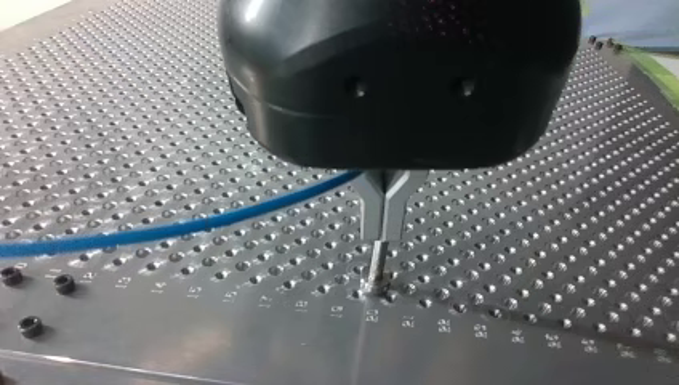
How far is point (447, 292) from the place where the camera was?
0.29 meters

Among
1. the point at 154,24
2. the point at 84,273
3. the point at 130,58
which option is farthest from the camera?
the point at 154,24

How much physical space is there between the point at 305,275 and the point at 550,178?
24.0 centimetres

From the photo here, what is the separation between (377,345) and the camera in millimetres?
254

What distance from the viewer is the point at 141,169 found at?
365 millimetres

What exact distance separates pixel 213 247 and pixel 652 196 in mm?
355

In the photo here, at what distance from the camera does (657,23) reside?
33.55 inches

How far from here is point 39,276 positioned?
0.27 m

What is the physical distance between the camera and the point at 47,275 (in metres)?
0.27

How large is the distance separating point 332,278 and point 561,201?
20.9 centimetres

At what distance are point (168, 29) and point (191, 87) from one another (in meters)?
0.19

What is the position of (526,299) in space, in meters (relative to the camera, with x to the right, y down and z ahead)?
(0.108, 0.055, 0.292)

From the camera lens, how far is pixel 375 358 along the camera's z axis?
24.7 centimetres

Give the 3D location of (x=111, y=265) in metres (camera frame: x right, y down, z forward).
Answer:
(-0.135, 0.033, 0.282)

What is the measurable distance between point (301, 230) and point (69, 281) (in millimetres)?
136

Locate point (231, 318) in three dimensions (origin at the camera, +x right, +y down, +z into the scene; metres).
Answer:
(-0.060, 0.059, 0.259)

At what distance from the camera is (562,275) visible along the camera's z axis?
314 mm

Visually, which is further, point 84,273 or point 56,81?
point 56,81

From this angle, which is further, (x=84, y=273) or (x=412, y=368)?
(x=84, y=273)

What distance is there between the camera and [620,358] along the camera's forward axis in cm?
26.2

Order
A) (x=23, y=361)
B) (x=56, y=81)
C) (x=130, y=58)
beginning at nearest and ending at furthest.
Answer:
(x=23, y=361)
(x=56, y=81)
(x=130, y=58)

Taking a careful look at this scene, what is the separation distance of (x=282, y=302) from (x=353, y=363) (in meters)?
0.05

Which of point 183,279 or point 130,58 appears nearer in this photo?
point 183,279
